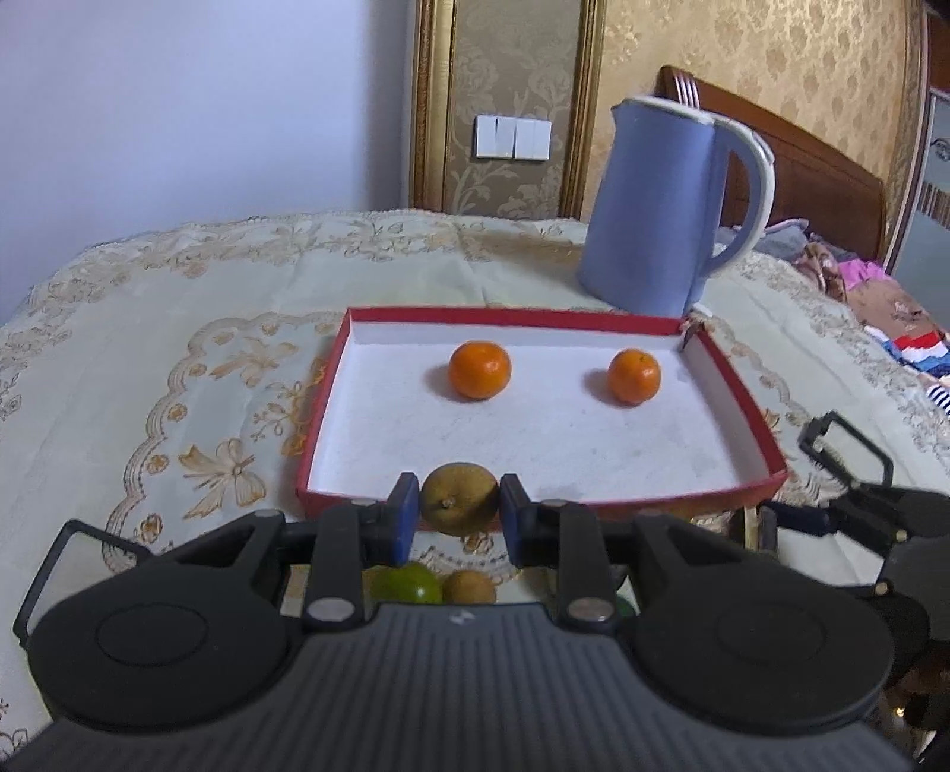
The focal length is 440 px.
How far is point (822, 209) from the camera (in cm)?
118.9
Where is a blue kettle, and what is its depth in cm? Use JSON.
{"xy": [648, 258], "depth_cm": 42.6}
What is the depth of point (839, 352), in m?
0.449
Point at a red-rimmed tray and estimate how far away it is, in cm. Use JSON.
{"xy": [697, 449], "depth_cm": 30.1}
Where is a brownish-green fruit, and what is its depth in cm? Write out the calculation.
Position in the image: (460, 494)
Edge pixels: (459, 462), (459, 536)
Size in pixels = 536 − 462 = 74 px
Actual size ≈ 2.5 cm
Distance from the camera = focal length × actual size ÷ size in pixels = 440 × 2.5 ÷ 74 = 14.9 cm
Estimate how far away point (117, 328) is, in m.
0.377
